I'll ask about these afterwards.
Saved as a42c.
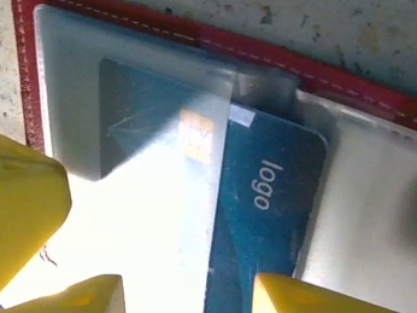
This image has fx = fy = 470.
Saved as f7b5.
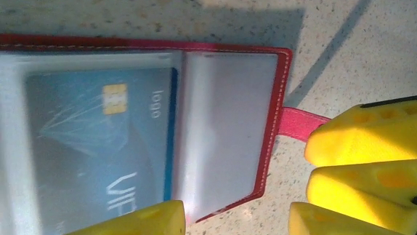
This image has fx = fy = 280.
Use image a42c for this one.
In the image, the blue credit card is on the right.
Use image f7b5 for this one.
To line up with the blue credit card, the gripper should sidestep left.
